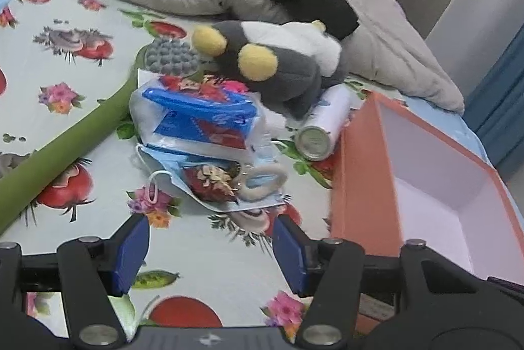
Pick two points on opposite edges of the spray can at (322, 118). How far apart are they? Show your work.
Physical span: about 5.4 cm
Endpoints: (312, 111), (340, 131)
Span in the image = sqrt((340 - 312)^2 + (131 - 111)^2) = 34 px
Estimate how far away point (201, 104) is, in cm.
43.3
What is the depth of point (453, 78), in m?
2.149
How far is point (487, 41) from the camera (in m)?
1.946
